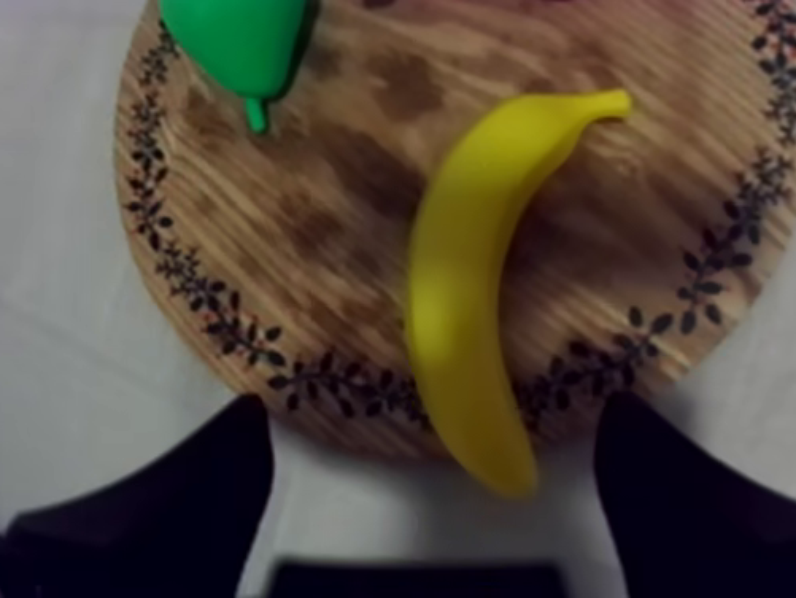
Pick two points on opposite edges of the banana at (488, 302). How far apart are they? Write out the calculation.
True size ≈ 12.6 cm
Edges: (451, 453), (539, 96)
Size in pixels = √((539 - 451)² + (453 - 96)²) = 368 px
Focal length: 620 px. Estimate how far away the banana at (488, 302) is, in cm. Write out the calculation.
Depth = focal length · true size / size in pixels = 620 · 12.6 / 368 = 21.2 cm
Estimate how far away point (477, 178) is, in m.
0.20
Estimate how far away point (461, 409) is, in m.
0.20
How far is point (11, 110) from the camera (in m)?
0.28
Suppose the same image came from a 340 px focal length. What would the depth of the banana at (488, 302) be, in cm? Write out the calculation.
Depth = focal length · true size / size in pixels = 340 · 12.6 / 368 = 11.6 cm
